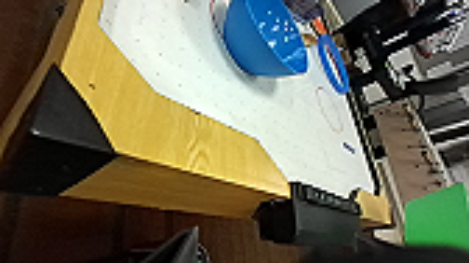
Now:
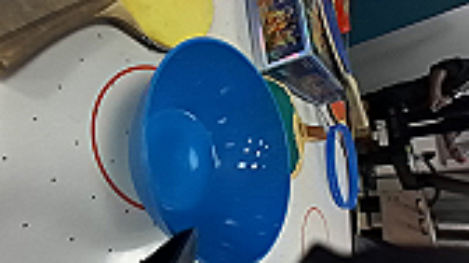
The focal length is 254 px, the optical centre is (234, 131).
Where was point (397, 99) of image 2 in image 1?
[369, 23]
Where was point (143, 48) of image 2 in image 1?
out of view
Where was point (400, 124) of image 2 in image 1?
[376, 44]
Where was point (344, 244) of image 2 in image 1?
[347, 115]
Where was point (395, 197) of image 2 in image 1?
[385, 110]
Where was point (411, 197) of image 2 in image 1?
[399, 104]
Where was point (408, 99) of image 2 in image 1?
[378, 21]
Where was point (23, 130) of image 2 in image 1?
[197, 18]
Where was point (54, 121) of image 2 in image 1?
[202, 16]
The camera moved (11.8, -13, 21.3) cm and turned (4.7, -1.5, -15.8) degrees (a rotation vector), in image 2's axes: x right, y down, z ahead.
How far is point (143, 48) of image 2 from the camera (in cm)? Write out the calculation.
Same point in image 1: out of view, so can't triangulate
Estimated depth ≈ 22.2 cm
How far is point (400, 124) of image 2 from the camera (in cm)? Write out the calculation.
Same point in image 1: (376, 44)
Lens distortion: small
Corrected for the turn = (376, 44) rotated by (-4.7, 1.5, 15.8) degrees = (398, 108)
Disparity in y = 108 - 124 = -16 px
Pixels from centre = 108 - 131 = -23 px
Depth = (focal length · move down - pixels from centre · move ahead) / disparity = (254 · (-13) - (-23) · 21.3) / (-16) = (-3302 - (-489.9)) / (-16) = -2812.1 / (-16) = 175.8 cm
